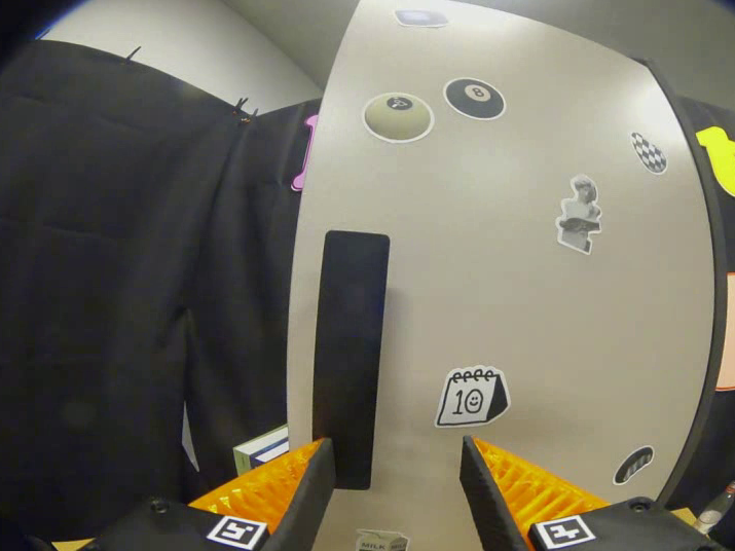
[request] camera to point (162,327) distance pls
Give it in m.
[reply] Maybe 0.758 meters.
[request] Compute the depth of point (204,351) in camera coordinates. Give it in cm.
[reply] About 79.5 centimeters.
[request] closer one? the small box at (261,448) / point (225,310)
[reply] Should be the small box at (261,448).
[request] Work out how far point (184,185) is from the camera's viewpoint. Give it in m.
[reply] 0.871 meters or so.
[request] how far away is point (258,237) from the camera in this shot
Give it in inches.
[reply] That's 33.3 inches.
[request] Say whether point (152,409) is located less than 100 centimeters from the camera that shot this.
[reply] yes
